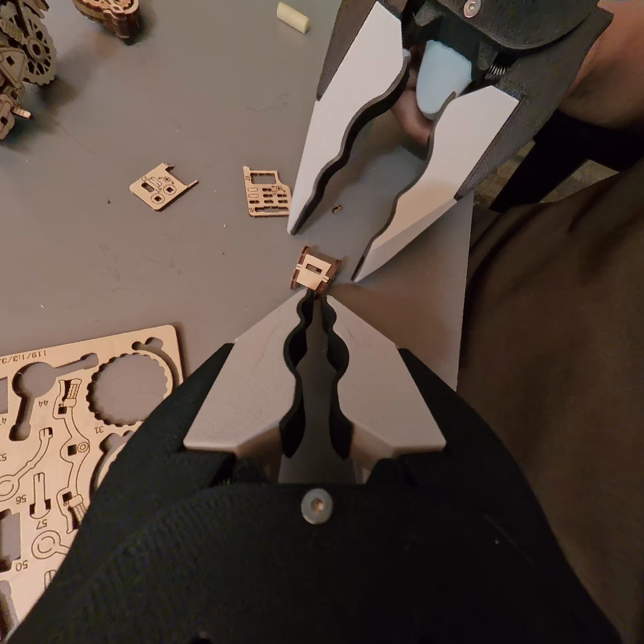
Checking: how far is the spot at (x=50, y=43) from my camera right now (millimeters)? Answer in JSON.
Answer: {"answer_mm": 159}
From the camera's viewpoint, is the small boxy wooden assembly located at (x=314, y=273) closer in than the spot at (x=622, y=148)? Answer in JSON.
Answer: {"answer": true}
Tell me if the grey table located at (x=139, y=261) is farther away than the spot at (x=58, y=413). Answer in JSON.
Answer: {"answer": true}
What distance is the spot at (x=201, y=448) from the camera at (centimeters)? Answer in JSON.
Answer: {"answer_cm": 6.4}
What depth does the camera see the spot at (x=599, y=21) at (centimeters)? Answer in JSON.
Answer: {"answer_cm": 9.8}
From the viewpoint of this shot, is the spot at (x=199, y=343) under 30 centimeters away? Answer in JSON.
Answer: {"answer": true}
